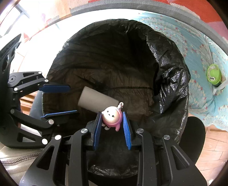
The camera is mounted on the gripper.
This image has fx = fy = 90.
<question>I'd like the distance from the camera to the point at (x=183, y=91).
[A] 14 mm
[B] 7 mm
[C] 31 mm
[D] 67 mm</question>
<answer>D</answer>
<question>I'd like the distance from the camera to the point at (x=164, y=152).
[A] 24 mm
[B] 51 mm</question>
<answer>B</answer>
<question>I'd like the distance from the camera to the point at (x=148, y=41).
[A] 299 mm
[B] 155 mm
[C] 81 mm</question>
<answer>C</answer>
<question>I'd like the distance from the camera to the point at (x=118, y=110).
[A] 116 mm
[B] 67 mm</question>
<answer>A</answer>
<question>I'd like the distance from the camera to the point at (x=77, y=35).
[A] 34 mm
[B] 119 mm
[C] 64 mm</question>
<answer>B</answer>
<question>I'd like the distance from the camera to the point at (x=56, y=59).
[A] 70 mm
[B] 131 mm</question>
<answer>B</answer>
